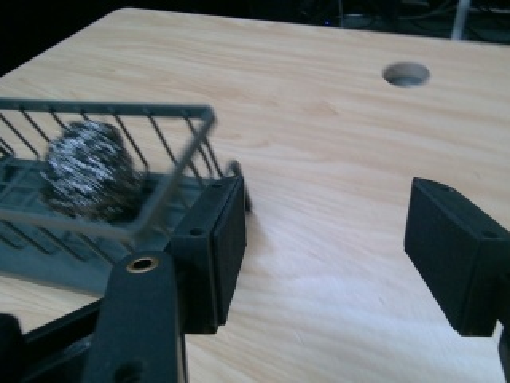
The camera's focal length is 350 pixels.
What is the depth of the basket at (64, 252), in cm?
23.7
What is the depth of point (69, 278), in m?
0.241
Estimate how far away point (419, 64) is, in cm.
39.0
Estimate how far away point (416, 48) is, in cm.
41.2
